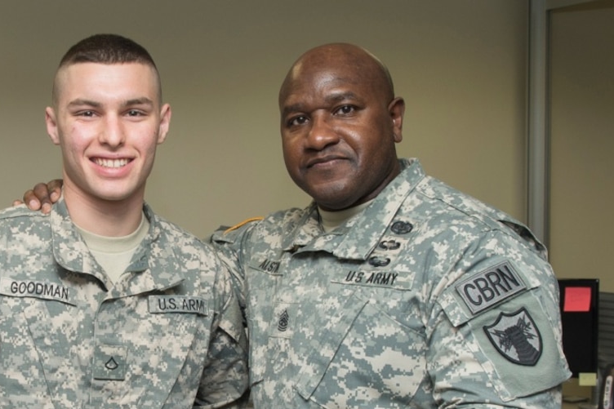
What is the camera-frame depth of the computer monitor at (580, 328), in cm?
358.8
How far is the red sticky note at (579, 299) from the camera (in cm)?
358.0
